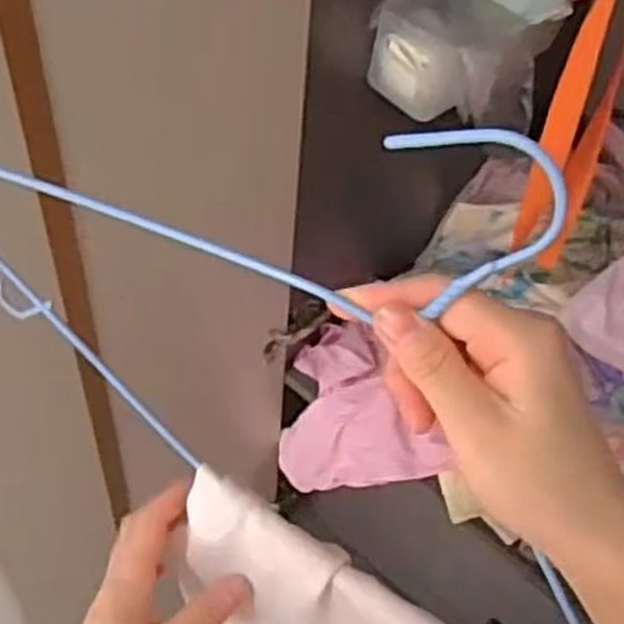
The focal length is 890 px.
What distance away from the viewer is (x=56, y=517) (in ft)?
2.85

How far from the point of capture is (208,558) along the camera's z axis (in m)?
0.47

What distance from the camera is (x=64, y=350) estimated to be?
752 mm

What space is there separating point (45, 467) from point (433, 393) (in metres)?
0.58

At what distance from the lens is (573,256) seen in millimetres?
1142

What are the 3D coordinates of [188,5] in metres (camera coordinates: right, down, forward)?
(-0.092, -0.226, 0.672)

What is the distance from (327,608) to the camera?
456mm

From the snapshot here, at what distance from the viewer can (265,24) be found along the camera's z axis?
0.74m

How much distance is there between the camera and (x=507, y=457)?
32.0 centimetres

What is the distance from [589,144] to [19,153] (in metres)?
0.50

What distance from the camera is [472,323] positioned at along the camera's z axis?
33.4 cm

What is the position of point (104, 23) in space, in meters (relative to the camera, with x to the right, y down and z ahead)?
(-0.144, -0.199, 0.626)

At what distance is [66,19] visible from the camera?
1.973ft

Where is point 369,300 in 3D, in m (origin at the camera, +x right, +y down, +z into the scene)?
(0.023, -0.004, 0.349)
